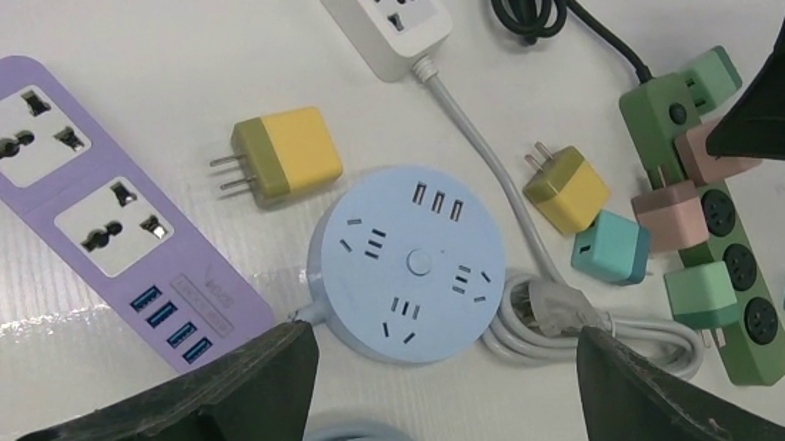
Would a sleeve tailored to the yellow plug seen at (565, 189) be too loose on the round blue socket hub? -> no
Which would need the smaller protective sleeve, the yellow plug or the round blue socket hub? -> the yellow plug
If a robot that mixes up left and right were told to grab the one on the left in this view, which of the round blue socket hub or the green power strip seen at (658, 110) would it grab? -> the green power strip
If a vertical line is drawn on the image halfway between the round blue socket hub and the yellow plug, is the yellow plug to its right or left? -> right
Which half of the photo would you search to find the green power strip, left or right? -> right
